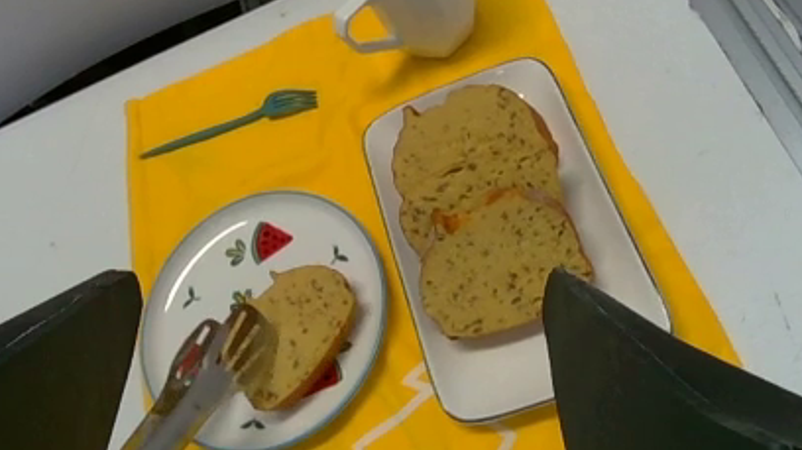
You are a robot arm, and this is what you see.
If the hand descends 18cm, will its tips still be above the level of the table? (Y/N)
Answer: Y
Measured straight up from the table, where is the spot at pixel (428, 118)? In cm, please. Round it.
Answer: 4cm
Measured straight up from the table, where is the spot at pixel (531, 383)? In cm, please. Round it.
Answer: 2cm
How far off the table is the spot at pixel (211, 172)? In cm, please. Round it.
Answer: 0cm
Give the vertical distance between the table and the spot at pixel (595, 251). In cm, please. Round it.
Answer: 2cm
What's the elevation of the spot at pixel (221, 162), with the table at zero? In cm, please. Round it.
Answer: 0cm
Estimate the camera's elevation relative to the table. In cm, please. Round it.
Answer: 52cm
